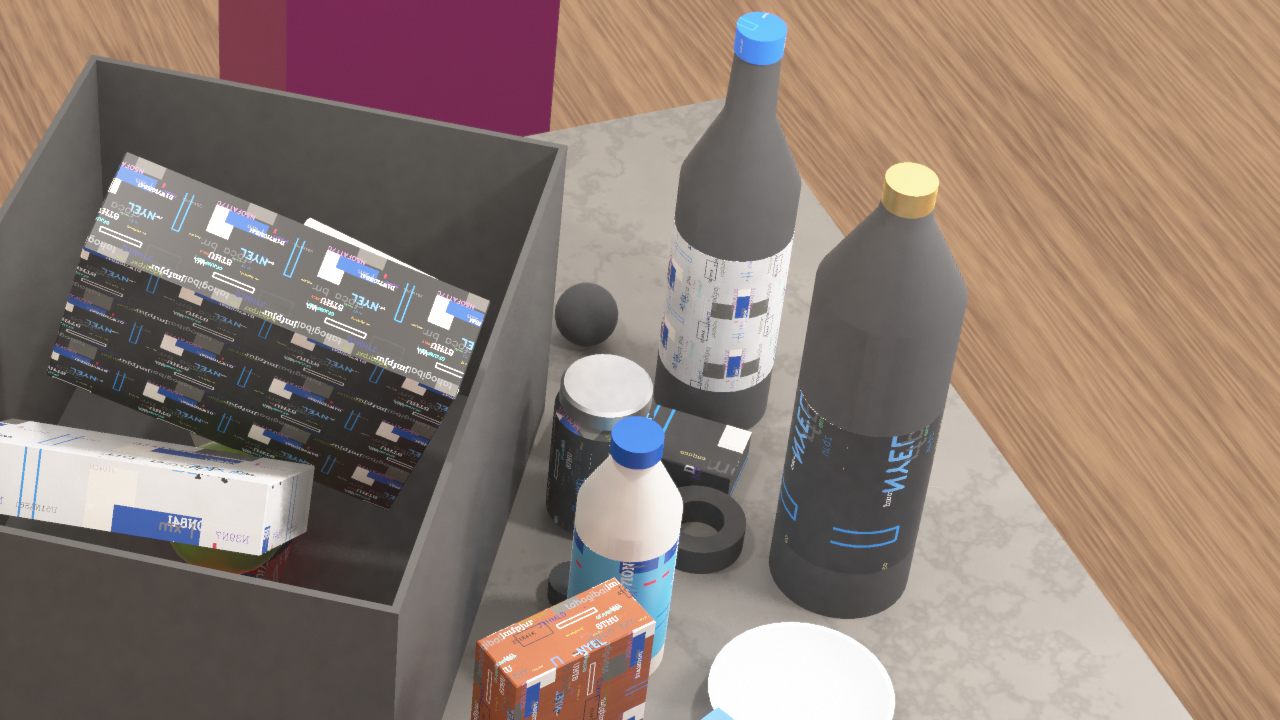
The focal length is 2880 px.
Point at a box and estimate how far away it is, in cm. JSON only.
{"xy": [263, 332], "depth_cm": 150.9}
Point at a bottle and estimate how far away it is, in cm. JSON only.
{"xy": [869, 406], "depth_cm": 165.5}
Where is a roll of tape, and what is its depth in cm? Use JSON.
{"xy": [717, 517], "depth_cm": 181.4}
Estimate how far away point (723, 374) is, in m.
1.85
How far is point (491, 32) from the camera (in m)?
3.05
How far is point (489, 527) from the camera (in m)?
1.73
